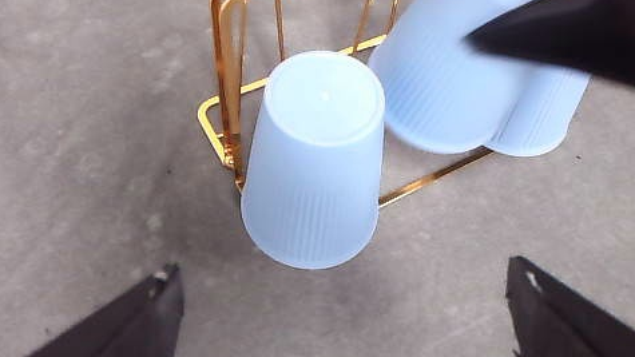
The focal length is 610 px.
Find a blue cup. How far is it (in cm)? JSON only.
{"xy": [314, 165], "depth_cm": 27.8}
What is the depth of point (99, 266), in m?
0.377
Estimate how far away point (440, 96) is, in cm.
31.6
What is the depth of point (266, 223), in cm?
33.3
